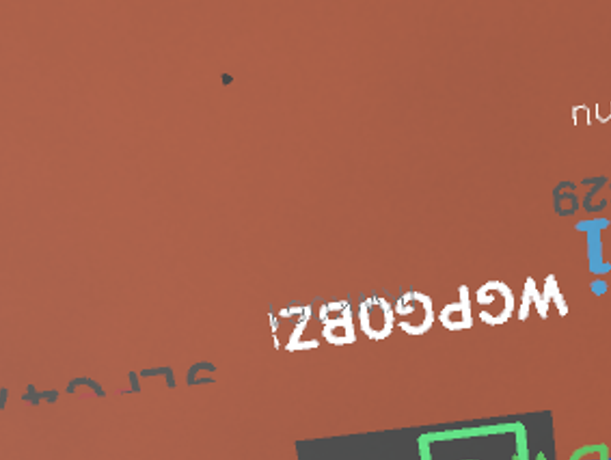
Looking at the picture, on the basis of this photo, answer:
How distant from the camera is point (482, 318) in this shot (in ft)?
0.469

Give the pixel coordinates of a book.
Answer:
(324, 197)

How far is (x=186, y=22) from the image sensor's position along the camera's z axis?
130mm

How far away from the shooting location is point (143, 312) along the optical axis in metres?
0.144

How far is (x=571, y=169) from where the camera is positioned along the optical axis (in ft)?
0.442

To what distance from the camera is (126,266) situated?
142 millimetres

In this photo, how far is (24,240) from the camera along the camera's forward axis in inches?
5.55

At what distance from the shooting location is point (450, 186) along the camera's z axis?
13.6 centimetres

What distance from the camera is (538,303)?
0.142 meters
